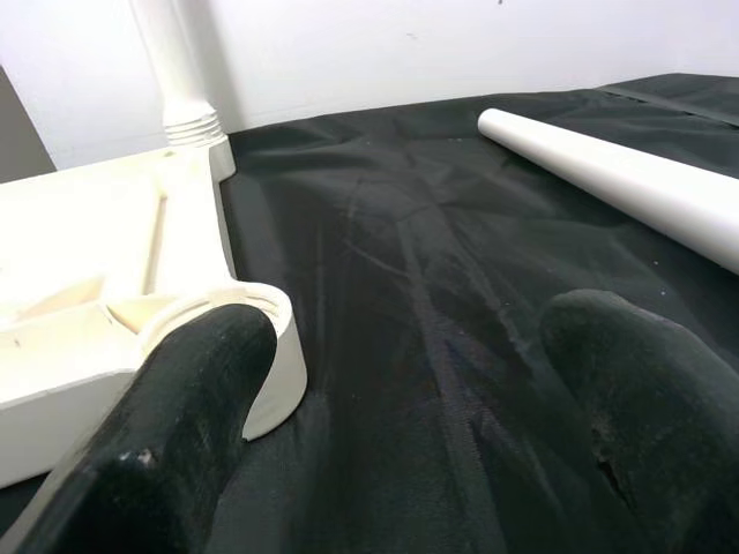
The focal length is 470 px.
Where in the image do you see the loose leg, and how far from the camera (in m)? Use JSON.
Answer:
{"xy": [624, 174], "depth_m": 0.236}

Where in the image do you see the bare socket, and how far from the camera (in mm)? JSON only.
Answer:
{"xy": [248, 313], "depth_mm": 96}

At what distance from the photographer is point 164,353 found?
0.074m

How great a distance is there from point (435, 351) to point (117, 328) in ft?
0.361

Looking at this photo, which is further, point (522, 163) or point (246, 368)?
point (522, 163)

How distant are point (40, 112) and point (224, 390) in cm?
55.4

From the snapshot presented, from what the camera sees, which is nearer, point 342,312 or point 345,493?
point 345,493

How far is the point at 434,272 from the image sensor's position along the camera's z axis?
0.688 feet

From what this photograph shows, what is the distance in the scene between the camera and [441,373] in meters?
0.156

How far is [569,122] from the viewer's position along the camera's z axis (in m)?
0.403

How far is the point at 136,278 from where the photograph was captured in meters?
0.208

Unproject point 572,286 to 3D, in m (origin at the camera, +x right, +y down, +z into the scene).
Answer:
(0.083, 0.008, 0.190)

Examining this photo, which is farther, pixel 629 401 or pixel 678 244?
pixel 678 244

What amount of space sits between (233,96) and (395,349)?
41.1 cm

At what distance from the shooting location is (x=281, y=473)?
0.431 ft

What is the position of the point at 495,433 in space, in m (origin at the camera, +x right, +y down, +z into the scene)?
(0.036, 0.047, 0.133)

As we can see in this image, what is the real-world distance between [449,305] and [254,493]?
0.099m

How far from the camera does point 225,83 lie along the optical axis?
48.3cm

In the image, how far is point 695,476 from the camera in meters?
0.063
